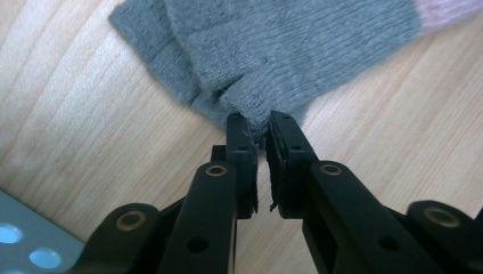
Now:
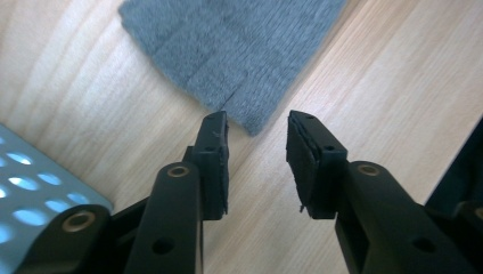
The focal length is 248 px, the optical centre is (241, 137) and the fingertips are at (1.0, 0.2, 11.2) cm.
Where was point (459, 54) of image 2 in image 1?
out of view
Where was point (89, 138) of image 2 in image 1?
[63, 168]
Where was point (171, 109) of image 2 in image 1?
[168, 129]
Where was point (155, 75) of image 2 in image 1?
[148, 88]
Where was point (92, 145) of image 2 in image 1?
[68, 176]
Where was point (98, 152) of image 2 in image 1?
[75, 185]
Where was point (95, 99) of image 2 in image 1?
[70, 118]
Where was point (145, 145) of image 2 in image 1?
[135, 175]
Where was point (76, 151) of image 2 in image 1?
[47, 184]
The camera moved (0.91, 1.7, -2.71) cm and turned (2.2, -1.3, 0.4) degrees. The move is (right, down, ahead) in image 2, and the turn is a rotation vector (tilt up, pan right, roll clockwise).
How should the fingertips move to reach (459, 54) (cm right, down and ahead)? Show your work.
In image 1: out of view, so can't triangulate
Estimated depth ≈ 16.4 cm
Right of the camera ≈ 14.6 cm
Down from the camera ≈ -5.5 cm
From the fingertips = (right, down, depth) - fingertips = (14.6, -5.5, 16.4) - (1.0, 0.2, 11.2) = (13.6, -5.7, 5.2) cm
Would closing now pinch that exact spot? no
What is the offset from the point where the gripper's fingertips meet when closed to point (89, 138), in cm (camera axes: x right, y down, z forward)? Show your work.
In image 1: (63, 168)
Lens distortion: small
Corrected for the turn = (63, 168) rotated by (-2.2, 1.3, -0.4) degrees = (71, 178)
Parallax in y = 178 - 138 = 40 px
Pixels from centre = 178 - 137 = 41 px
Depth = (focal length × move down - pixels from centre × move ahead) / parallax = (248 × 1.7 - 41 × (-2.71)) / 40 = (421.6 - (-111.11)) / 40 = 532.71 / 40 = 13.3 cm
Right of the camera = (x - centre x) × depth / focal length = (89 - 241) × 13.3 / 248 = -8.2 cm
Down from the camera = (y - centre y) × depth / focal length = (138 - 137) × 13.3 / 248 = 0.1 cm
From the fingertips = (right, down, depth) - fingertips = (-8.2, 0.1, 13.3) - (1.0, 0.2, 11.2) = (-9.2, -0.1, 2.1) cm
Would closing now pinch that exact spot? no
